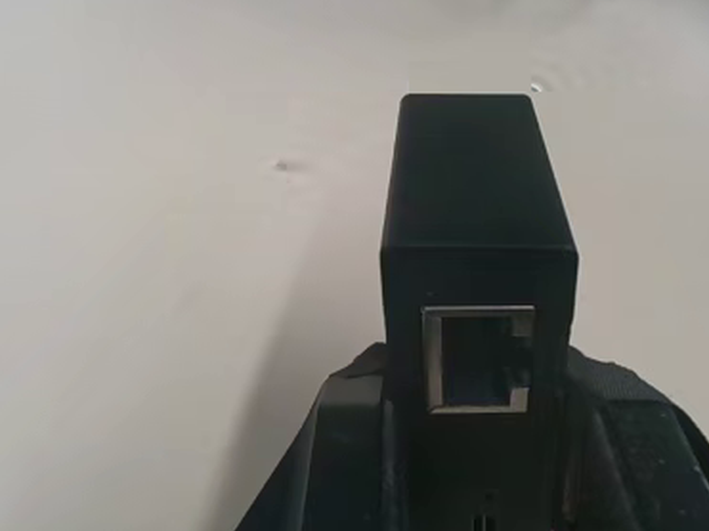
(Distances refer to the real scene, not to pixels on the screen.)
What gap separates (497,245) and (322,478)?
2.8 cm

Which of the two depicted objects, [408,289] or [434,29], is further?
[434,29]

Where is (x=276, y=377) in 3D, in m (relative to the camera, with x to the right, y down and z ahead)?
(-0.015, 0.022, 0.151)

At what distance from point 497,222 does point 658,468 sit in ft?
0.097

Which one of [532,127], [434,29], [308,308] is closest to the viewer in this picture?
[532,127]

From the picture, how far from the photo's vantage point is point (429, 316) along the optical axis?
7.7 cm

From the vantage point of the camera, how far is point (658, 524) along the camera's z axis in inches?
2.37

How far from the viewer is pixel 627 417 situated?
7.2cm

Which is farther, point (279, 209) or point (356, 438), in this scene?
point (279, 209)

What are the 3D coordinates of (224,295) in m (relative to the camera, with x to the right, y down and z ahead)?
(-0.027, 0.006, 0.163)

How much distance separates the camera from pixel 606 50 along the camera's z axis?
0.802 feet

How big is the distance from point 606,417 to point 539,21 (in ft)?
0.677

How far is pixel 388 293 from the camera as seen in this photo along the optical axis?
78 mm

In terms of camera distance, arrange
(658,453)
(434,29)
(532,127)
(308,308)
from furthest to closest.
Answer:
(434,29) → (308,308) → (532,127) → (658,453)

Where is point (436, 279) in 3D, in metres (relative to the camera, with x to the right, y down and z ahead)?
(0.008, 0.002, 0.076)

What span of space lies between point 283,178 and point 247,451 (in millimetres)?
74

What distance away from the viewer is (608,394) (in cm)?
7.6

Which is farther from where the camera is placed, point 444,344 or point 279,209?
point 279,209

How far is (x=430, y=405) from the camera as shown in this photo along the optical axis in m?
0.080

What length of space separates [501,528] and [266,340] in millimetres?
81

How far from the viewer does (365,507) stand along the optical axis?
0.065 meters

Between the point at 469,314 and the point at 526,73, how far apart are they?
6.82 inches

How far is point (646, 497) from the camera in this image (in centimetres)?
6.2
